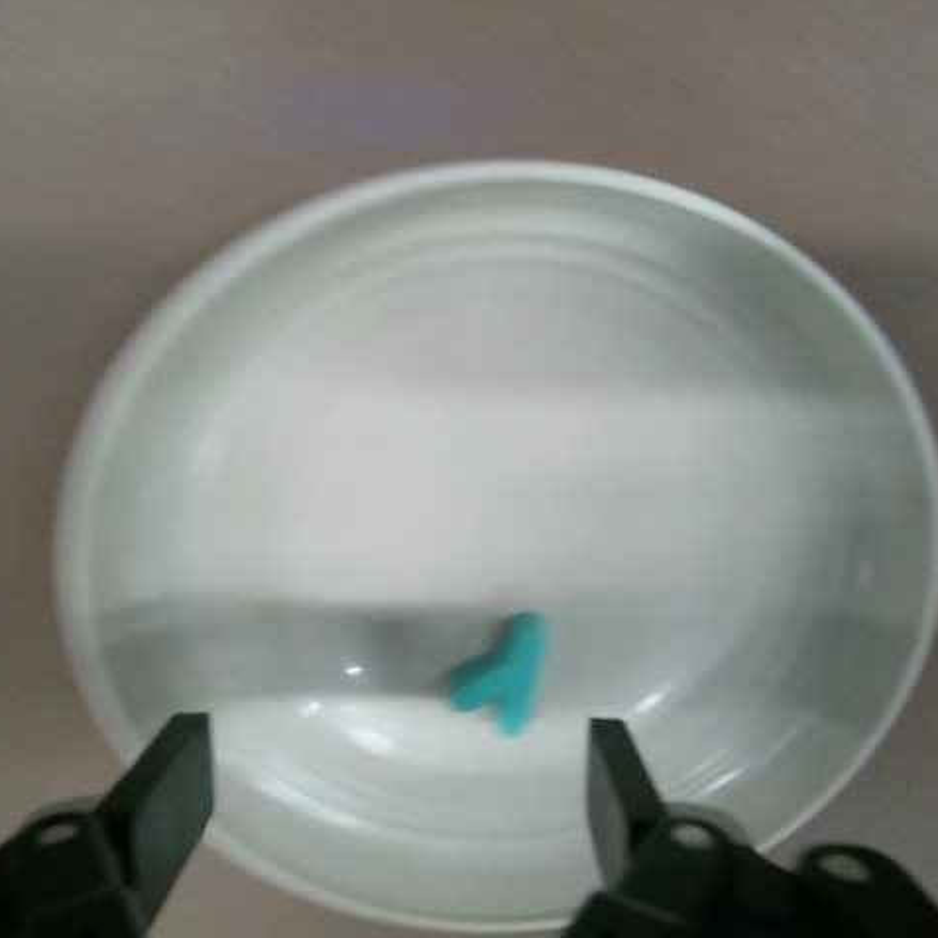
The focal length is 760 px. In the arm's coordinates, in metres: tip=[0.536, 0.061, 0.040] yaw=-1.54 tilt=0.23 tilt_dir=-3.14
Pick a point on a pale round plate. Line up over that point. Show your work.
Pale round plate: pixel (470, 396)
Where the gripper would land: (413, 644)
Error right in the picture ≈ 0.016 m
Error up in the picture ≈ 0.068 m
Picture right, in the arm's axes = (cos(yaw), sin(yaw)) = (cos(-1.54), sin(-1.54)) = (0.031, -1.000)
Picture up, in the arm's axes = (-sin(yaw), cos(yaw)) = (1.000, 0.031)
Move = error right * picture right + error up * picture up = 0.016 * (0.031, -1.000) + 0.068 * (1.000, 0.031) = (0.068, -0.014) m
Target = tip + move = (0.536, 0.061) + (0.068, -0.014) = (0.604, 0.047) m
Length of the move = sqrt(0.068^2 + (-0.014)^2) = 0.069 m
Lined up before moving (within 0.02 m)? 0.069 >= 0.02, so no
